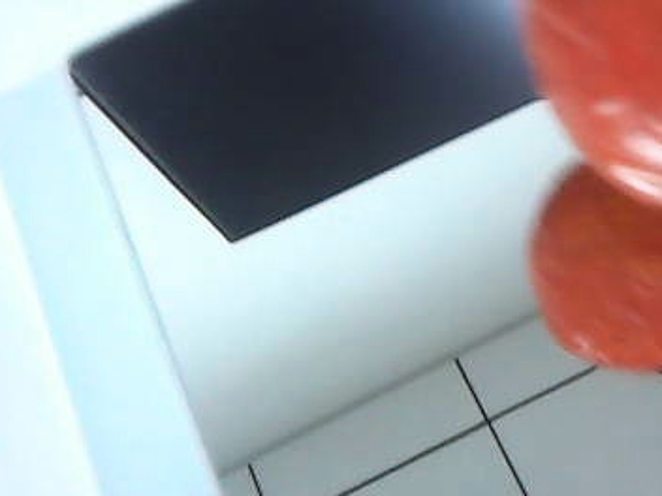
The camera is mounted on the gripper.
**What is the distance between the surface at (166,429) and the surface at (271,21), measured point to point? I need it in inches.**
4.5 in

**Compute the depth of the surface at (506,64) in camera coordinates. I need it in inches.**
8.6 in

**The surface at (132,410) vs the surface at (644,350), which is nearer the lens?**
the surface at (644,350)

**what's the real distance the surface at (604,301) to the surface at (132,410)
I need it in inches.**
4.8 in

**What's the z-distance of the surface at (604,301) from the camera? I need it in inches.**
5.2 in

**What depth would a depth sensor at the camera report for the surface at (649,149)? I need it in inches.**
4.4 in

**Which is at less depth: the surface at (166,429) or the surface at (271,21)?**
the surface at (166,429)

